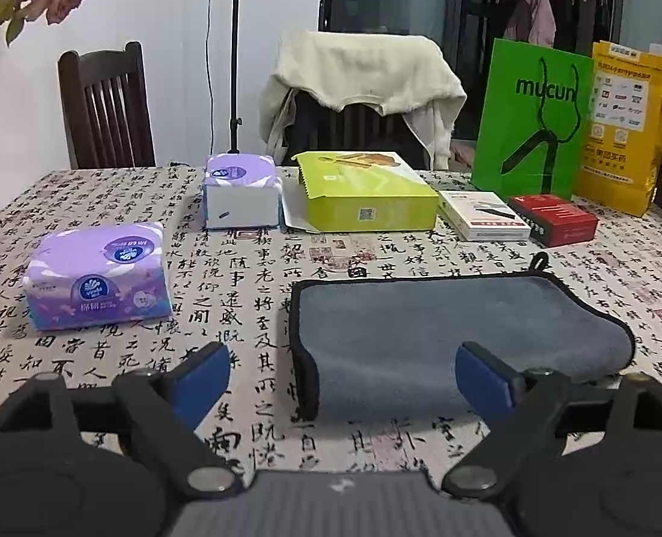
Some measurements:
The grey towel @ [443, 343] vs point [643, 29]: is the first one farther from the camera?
No
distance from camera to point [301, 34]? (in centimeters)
133.1 centimeters
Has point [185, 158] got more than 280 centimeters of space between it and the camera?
No
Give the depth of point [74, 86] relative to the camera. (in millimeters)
766 millimeters
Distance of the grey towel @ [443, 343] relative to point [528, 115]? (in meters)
0.478 meters
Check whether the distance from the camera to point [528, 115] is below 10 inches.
No
